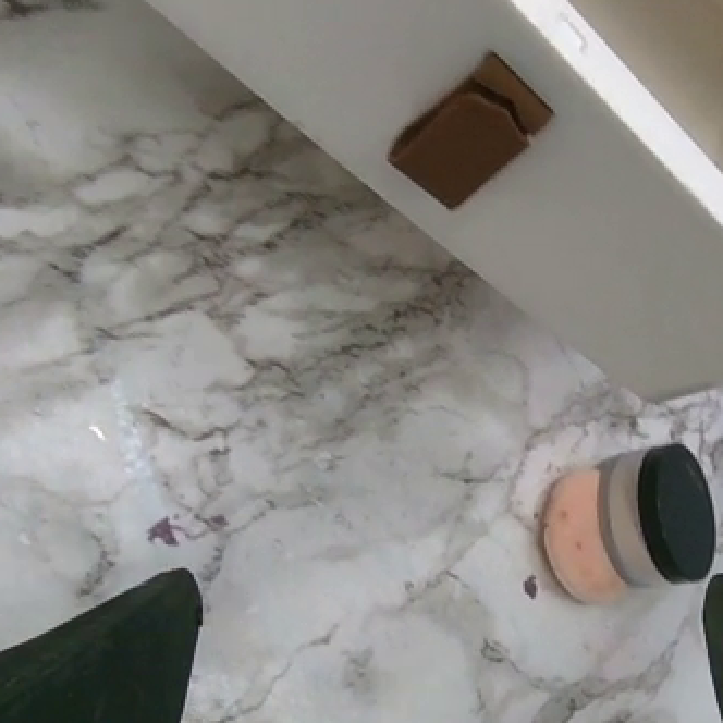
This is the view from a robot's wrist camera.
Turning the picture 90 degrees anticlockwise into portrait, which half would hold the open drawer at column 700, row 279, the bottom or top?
Top.

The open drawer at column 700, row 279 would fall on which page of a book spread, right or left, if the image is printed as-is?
Right.

